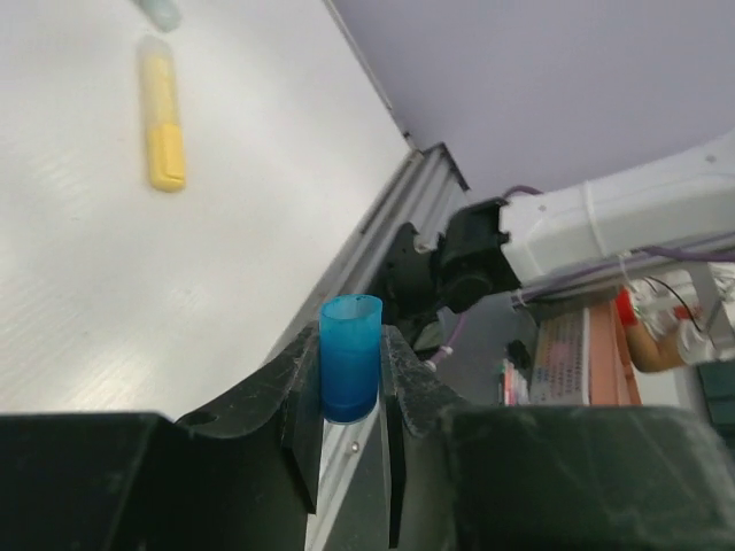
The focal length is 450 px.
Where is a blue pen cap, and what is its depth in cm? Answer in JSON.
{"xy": [350, 318], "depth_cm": 11.9}
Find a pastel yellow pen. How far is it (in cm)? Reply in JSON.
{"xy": [164, 140], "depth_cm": 30.8}
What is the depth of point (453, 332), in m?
0.595
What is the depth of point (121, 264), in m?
0.277
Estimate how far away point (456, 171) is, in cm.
71.4
